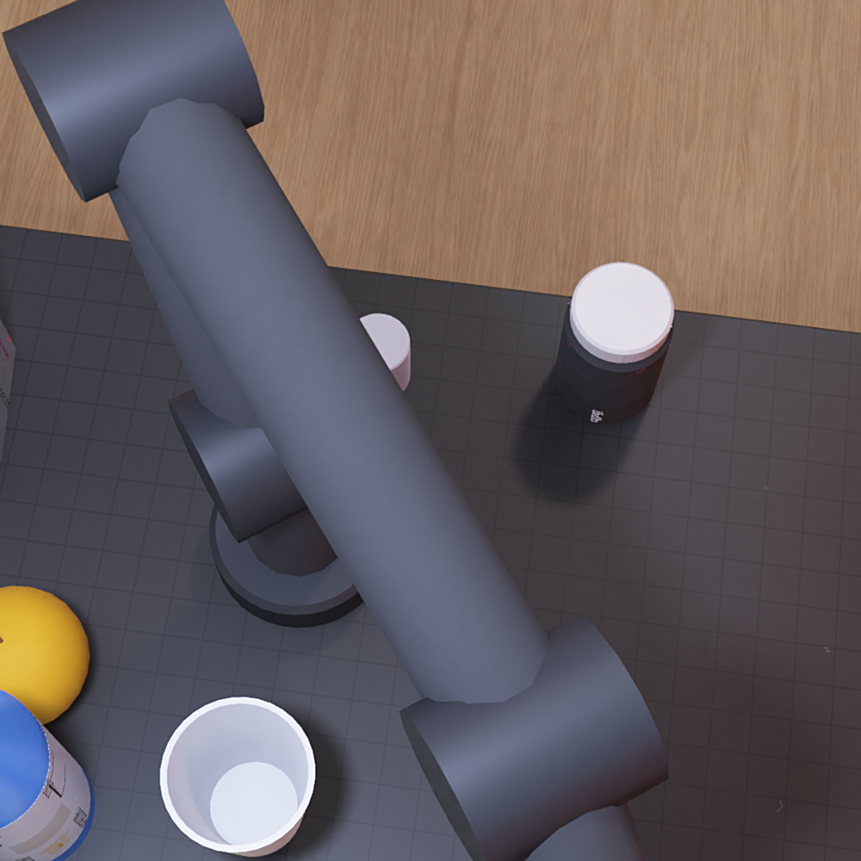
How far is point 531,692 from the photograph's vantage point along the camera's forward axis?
0.685 metres

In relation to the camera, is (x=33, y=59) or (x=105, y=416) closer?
(x=33, y=59)

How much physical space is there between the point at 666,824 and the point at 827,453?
9.50 inches

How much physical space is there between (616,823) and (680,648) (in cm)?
29.8

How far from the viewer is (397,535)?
68.9 centimetres

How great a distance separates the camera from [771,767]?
96.3 cm

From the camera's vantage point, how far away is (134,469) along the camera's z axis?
1025mm

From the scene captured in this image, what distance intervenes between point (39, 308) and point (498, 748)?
0.510 meters

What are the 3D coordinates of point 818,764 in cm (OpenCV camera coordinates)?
(21.4, 18.4, 96.4)

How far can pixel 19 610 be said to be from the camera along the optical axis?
0.922 metres

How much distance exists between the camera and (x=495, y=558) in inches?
27.74

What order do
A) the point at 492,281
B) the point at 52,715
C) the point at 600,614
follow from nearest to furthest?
the point at 52,715 → the point at 600,614 → the point at 492,281

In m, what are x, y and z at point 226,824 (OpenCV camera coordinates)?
(-0.111, 0.213, 0.945)

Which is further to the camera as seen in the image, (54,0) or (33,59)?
(54,0)

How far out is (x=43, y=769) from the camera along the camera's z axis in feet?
2.700

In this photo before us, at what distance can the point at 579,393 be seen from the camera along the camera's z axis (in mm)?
1005

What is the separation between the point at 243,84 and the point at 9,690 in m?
0.370
